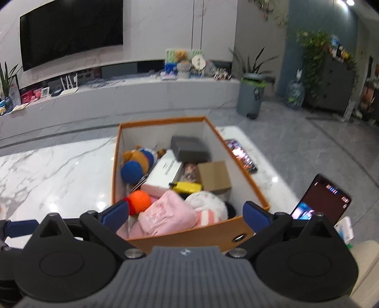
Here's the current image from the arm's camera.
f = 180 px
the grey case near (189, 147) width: 94 mm.
